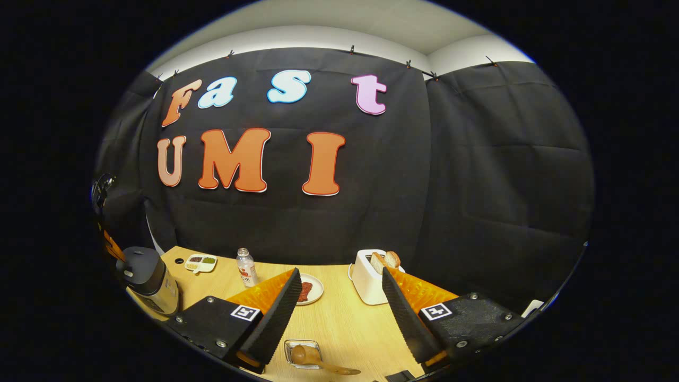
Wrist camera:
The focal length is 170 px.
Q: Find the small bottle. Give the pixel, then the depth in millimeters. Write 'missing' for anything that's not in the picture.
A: <245, 268>, 457 mm
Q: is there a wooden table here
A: yes
